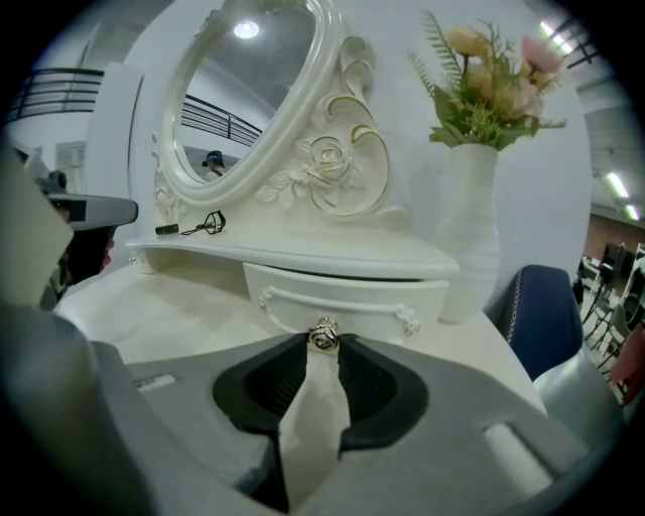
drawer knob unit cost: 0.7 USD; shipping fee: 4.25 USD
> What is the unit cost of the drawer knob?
0.7 USD
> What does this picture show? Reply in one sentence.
A gripper with black fingers is reaching toward the knob of a drawer on a white dressing table with a mirror.
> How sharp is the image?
Slightly soft and blurry
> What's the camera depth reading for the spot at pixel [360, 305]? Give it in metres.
approximately 0.108 m
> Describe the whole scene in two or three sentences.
A white vanity table with an ornate framed mirror and a drawer stands in a bright indoor space, with a pair of glasses on its shelf and a white vase of flowers to the right. A grey gripper with black fingers is in the foreground, near the drawer's knob. A dark blue chair back is on the right, and black railings are visible at the upper left.
